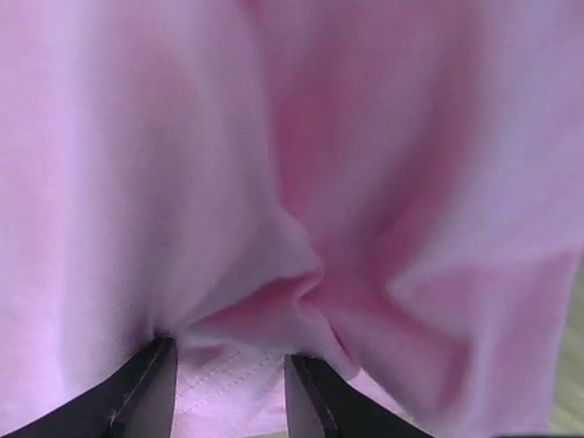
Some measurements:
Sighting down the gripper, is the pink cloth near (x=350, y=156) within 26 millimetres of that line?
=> Nope.
